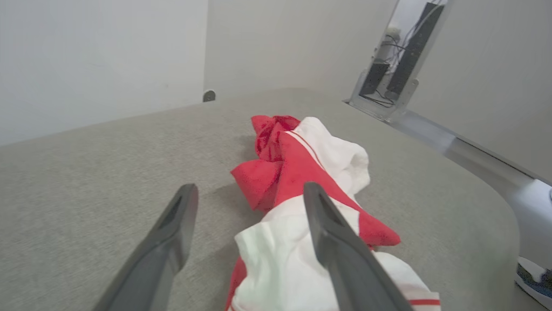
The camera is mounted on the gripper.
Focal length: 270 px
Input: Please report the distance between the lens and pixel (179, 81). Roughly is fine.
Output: 60 cm
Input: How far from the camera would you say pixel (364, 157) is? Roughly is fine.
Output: 32 cm
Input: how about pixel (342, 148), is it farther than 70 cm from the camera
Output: no
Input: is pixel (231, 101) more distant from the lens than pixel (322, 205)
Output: yes
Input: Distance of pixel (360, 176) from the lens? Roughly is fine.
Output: 33 cm
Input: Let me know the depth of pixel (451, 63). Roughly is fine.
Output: 129 cm
